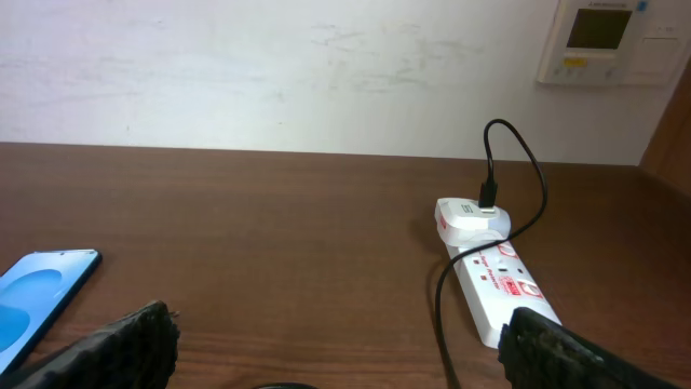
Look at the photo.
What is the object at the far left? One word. Phone
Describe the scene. A brown wooden surface stands against a white wall, with a white power strip on the right and a phone with a light blue screen on the left. A white adapter is plugged into the strip, with a black cable running from it. Two dark gripper fingers show at the bottom, and a white device with a dark display is mounted on the wall at the upper right.
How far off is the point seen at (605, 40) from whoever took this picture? It's roughly 20.7 in from the lens.
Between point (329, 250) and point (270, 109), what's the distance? 11.9 in
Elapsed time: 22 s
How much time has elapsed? 22 seconds have elapsed.
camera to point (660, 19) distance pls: It's 20.3 in away.
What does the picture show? It shows a brown wooden tabletop with a phone, a white power strip and a black cable, seen between two dark gripper fingers.
